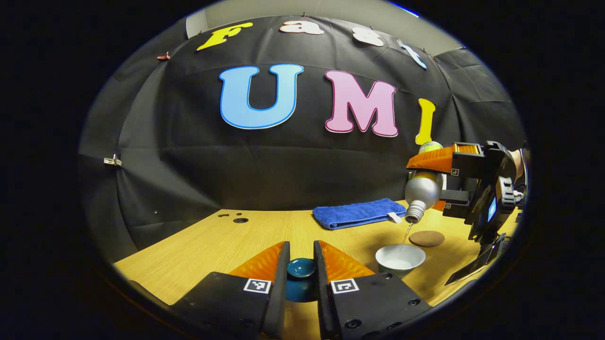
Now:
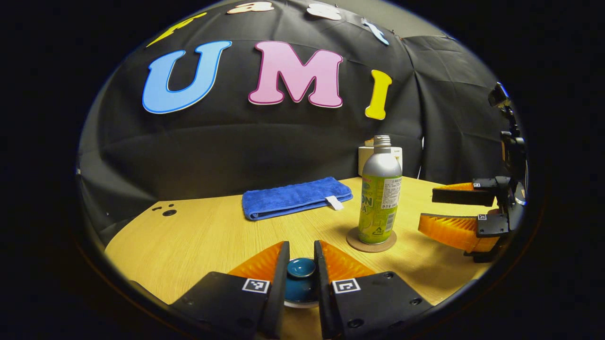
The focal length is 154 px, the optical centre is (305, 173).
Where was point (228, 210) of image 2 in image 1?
[304, 221]
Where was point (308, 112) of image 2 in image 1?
[371, 140]
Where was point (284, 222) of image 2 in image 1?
[358, 232]
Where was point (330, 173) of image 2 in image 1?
[385, 195]
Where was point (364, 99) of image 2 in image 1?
[413, 127]
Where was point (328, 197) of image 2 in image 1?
[389, 213]
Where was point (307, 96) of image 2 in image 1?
[371, 126]
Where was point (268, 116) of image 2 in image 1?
[340, 143]
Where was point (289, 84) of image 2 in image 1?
[356, 114]
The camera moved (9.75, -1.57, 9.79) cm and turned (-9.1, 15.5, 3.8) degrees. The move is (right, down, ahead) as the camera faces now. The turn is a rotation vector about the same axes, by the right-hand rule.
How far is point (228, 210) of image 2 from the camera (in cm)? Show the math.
Same point in image 1: (304, 221)
Lens distortion: too large to triangulate
Depth by eye: about 40.9 cm
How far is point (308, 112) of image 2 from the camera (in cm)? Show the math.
Same point in image 1: (371, 140)
Lens distortion: too large to triangulate
Depth by eye: about 54.4 cm
